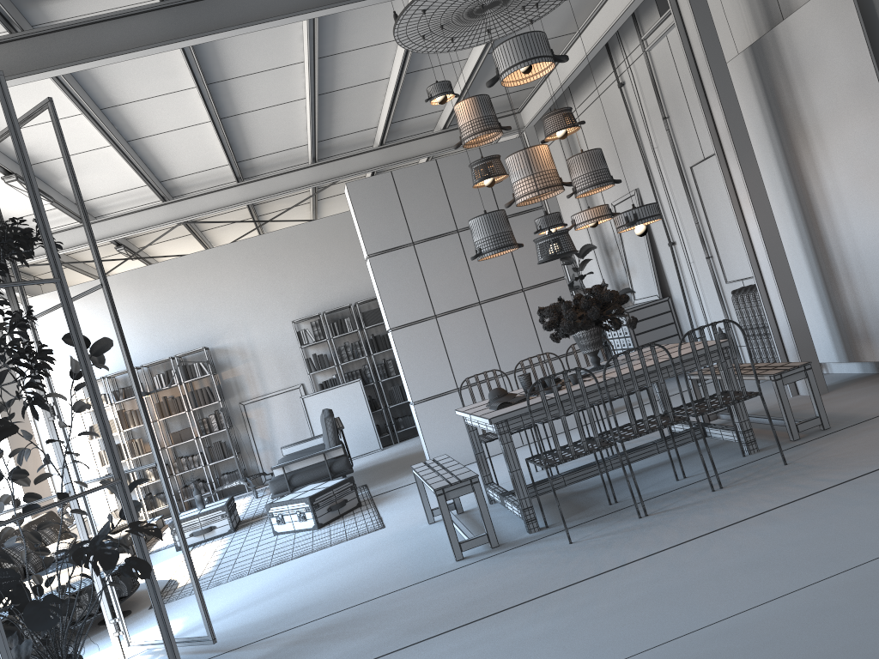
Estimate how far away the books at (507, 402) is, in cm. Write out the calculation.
Edges: (488, 407), (524, 395)
Physical size ~ 26.7 cm
Apparent size = sqrt((524 - 488)**2 + (407 - 395)**2) = 38 px
Focal length ~ 760 px
Depth = focal length * physical size / apparent size = 760 * 26.7 / 38 = 534.0 cm
